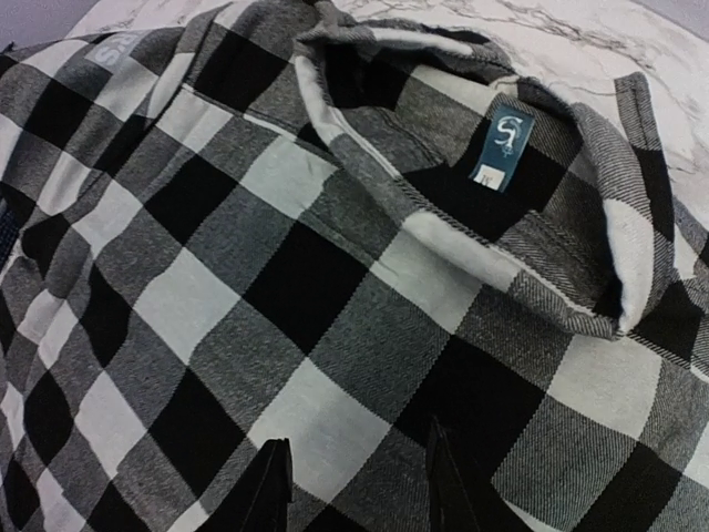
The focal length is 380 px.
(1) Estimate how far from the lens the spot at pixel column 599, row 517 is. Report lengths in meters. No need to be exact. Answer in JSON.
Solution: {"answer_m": 0.09}
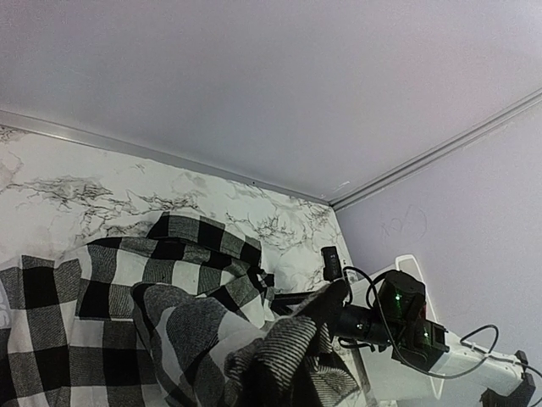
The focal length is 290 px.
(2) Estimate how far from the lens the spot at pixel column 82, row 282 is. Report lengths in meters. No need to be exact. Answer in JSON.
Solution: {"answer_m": 0.22}
